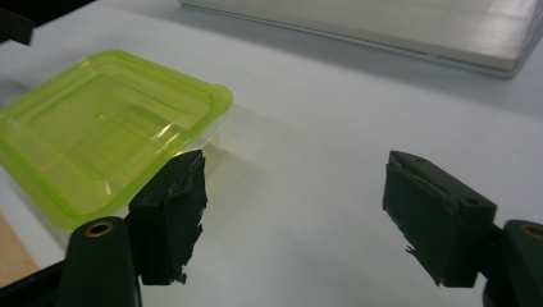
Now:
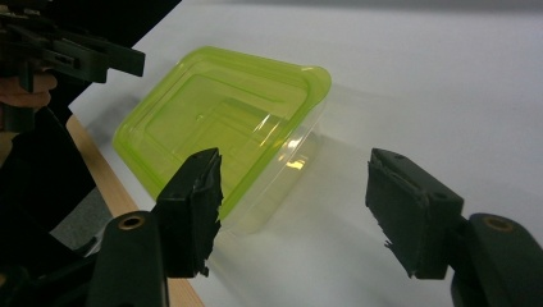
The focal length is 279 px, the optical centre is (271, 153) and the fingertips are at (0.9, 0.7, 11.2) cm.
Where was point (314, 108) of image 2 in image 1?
[214, 121]
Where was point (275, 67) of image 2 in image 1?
[184, 80]
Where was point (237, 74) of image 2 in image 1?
[146, 82]
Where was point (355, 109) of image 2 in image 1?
[254, 130]
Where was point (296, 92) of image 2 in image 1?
[200, 105]
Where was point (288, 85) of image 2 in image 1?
[194, 98]
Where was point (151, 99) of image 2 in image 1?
[44, 91]
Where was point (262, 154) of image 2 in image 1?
[157, 159]
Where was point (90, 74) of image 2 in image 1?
out of view
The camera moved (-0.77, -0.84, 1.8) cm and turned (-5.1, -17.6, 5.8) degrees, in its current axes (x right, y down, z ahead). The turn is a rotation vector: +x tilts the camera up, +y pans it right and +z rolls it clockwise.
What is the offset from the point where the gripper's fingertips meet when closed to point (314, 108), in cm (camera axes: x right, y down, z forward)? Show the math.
Same point in image 1: (214, 121)
Lens distortion: small
With the camera's turn undone = (214, 121) rotated by (5.1, 17.6, -5.8) degrees = (296, 98)
Parallax in x = 296 − 314 = -18 px
Pixels from centre = 296 − 271 = 25 px
Depth = (focal length × move right − pixels from centre × move ahead) / parallax = (279 × (-0.77) − 25 × 1.8) / (-18) = (-214.83 − 45) / (-18) = -259.83 / (-18) = 14.4 cm
Right of the camera = (x − centre x) × depth / focal length = (314 − 271) × 14.4 / 279 = 2.2 cm
Down from the camera = (y − centre y) × depth / focal length = (108 − 153) × 14.4 / 279 = -2.3 cm
Offset = (right, down, depth) − fingertips = (2.2, -2.3, 14.4) − (0.9, 0.7, 11.2) = (1.3, -3.0, 3.2) cm
Between the fingers? no
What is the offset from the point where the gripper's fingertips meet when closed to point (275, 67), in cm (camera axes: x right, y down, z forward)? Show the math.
Same point in image 1: (184, 80)
Lens distortion: small
With the camera's turn undone = (184, 80) rotated by (5.1, 17.6, -5.8) degrees = (263, 62)
Parallax in x = 263 − 275 = -12 px
Pixels from centre = 263 − 271 = -8 px
Depth = (focal length × move right − pixels from centre × move ahead) / parallax = (279 × (-0.77) − (-8) × 1.8) / (-12) = (-214.83 − (-14.4)) / (-12) = -200.43 / (-12) = 16.7 cm
Right of the camera = (x − centre x) × depth / focal length = (275 − 271) × 16.7 / 279 = 0.2 cm
Down from the camera = (y − centre y) × depth / focal length = (67 − 153) × 16.7 / 279 = -5.1 cm
Offset = (right, down, depth) − fingertips = (0.2, -5.1, 16.7) − (0.9, 0.7, 11.2) = (-0.7, -5.8, 5.5) cm
Between the fingers? no
